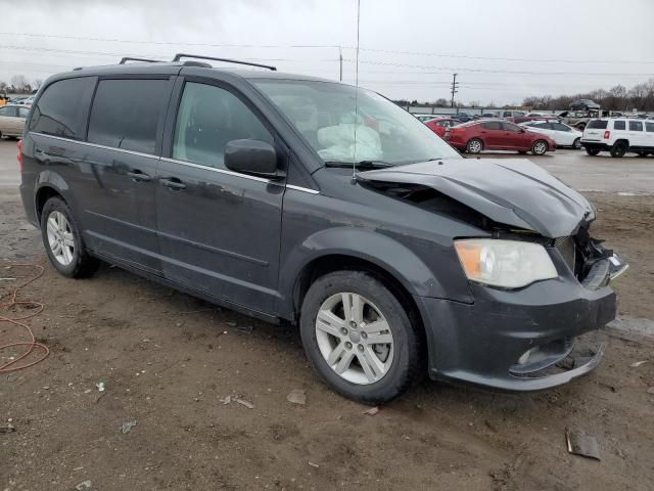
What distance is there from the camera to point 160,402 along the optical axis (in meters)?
3.02

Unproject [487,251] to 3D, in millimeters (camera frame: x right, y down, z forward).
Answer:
(759, 27, 2561)

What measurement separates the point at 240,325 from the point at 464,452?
1.99 m

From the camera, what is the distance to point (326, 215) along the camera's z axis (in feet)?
9.72

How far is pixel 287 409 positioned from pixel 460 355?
1.00m

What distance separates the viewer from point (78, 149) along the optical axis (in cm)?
447

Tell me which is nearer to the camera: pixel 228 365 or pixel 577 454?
pixel 577 454

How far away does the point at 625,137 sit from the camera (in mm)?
24281

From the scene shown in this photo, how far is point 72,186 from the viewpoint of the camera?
457 cm

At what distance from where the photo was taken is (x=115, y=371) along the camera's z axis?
335 centimetres

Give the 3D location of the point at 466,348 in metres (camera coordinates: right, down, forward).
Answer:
(0.67, 0.49, 2.60)

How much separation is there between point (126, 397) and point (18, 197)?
25.3 ft

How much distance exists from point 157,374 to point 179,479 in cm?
103

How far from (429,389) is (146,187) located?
7.73 ft

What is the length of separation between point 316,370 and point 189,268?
1.16m

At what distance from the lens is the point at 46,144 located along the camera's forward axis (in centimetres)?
484

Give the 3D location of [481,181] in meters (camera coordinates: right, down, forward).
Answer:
(0.86, -0.35, 3.01)

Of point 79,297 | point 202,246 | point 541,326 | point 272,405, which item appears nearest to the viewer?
point 541,326

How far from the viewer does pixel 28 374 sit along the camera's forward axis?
10.8 ft

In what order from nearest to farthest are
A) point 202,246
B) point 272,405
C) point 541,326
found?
point 541,326, point 272,405, point 202,246

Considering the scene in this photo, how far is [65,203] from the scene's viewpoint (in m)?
4.77

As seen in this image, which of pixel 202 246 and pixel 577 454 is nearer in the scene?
pixel 577 454

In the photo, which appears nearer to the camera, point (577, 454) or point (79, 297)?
point (577, 454)
